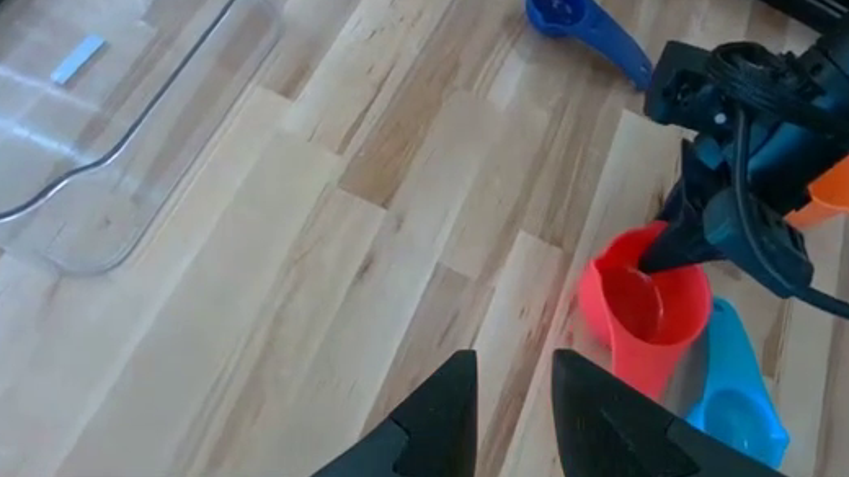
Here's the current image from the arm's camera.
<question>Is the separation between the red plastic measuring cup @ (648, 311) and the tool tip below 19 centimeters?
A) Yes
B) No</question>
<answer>B</answer>
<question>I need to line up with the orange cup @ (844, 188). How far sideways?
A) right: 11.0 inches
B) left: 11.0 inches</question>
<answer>A</answer>
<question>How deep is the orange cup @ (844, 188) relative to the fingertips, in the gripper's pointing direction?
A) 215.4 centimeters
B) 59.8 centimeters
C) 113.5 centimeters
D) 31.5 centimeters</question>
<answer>D</answer>
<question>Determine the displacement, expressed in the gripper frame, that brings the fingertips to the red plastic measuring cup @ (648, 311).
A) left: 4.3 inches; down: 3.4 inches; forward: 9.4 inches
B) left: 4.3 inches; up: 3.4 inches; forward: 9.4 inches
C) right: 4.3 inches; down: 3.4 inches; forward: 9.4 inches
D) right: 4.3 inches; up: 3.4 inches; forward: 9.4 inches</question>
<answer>C</answer>
